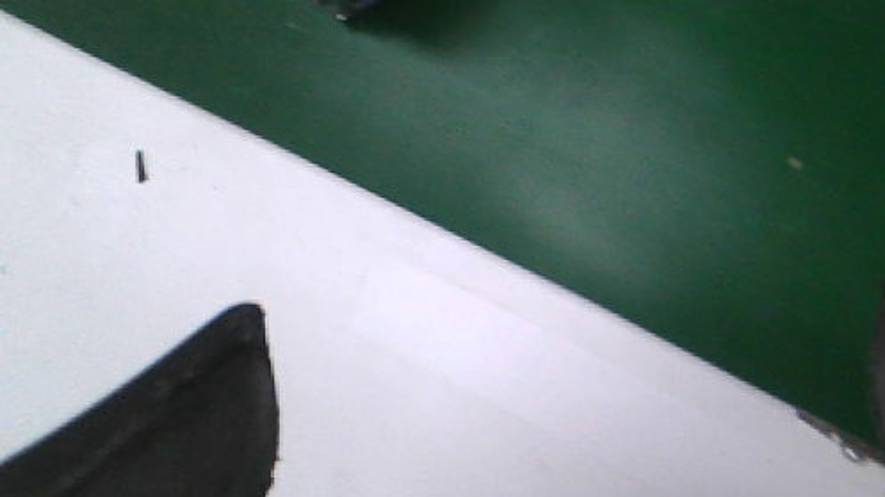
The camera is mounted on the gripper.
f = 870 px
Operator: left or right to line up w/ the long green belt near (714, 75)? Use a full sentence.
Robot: To reach the long green belt, the hand has to go right.
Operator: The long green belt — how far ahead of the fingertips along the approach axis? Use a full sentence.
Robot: Ignoring sideways offset, the long green belt is ahead of the fingertips along the tool axis by 14.5 cm.
